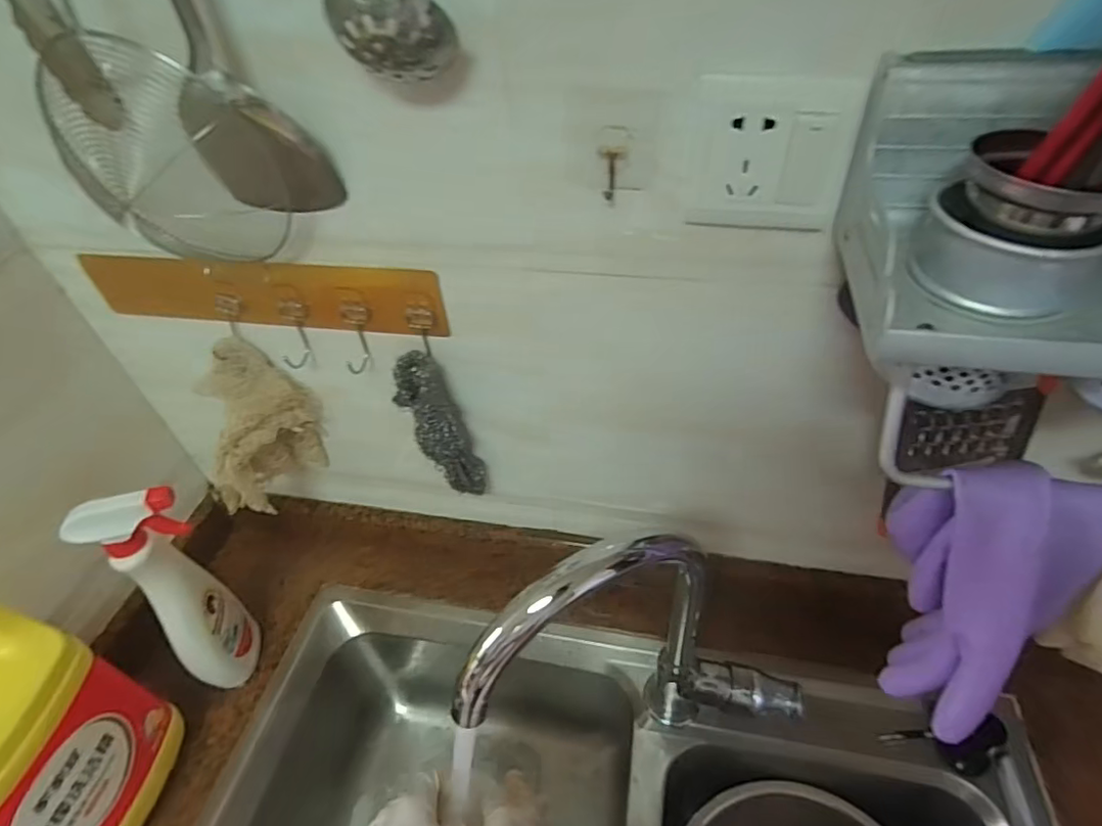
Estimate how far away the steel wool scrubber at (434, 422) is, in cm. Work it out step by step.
Edges: (410, 350), (476, 495)
Actual size ≈ 15.1 cm
Size in pixels = √((476 - 410)² + (495 - 350)²) = 159 px
Focal length ≈ 580 px
Depth = focal length · actual size / size in pixels = 580 · 15.1 / 159 = 55.1 cm
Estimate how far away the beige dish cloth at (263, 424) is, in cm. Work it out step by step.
Edges: (237, 335), (263, 514)
Actual size ≈ 17.8 cm
Size in pixels = √((263 - 237)² + (514 - 335)²) = 181 px
Depth = focal length · actual size / size in pixels = 580 · 17.8 / 181 = 57.0 cm
